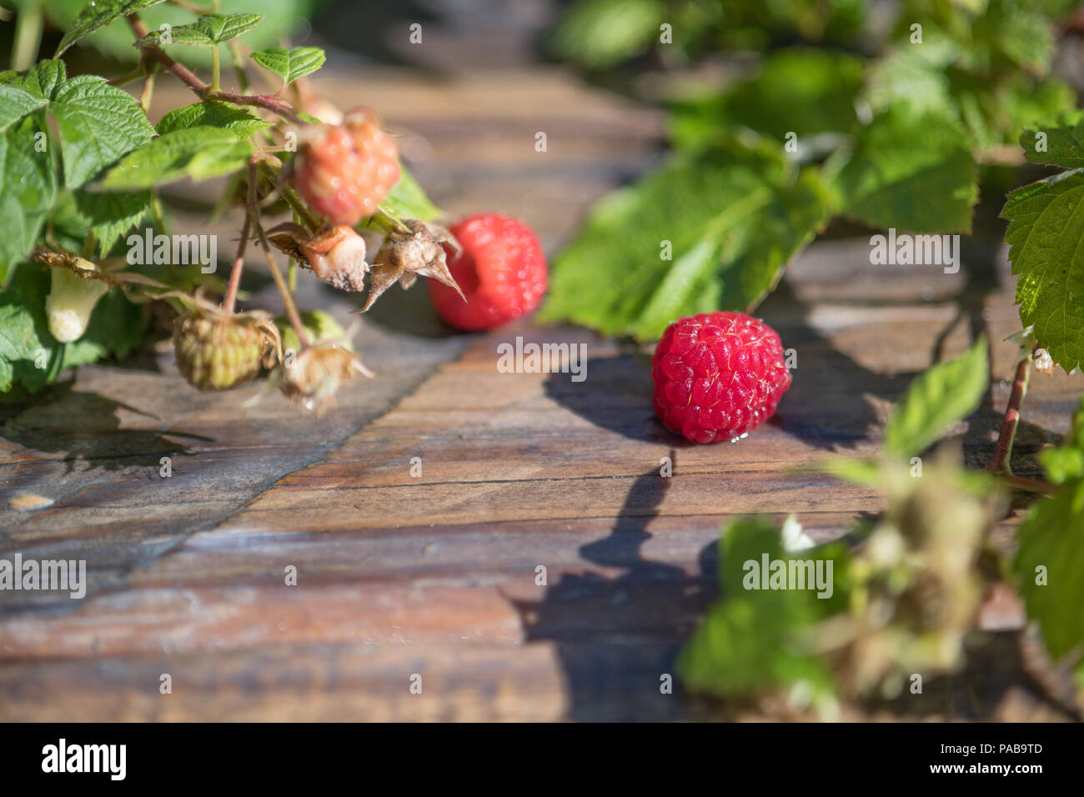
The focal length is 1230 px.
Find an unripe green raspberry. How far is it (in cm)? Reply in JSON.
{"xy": [223, 348], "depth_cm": 16.7}
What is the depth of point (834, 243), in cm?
24.2
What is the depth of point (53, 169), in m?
0.160
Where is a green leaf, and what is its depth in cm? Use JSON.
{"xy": [703, 238], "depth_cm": 23.1}
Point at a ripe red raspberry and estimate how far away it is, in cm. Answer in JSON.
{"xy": [718, 375], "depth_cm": 18.4}
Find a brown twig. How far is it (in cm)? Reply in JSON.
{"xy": [205, 88], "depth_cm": 17.6}
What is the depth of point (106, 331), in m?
0.200
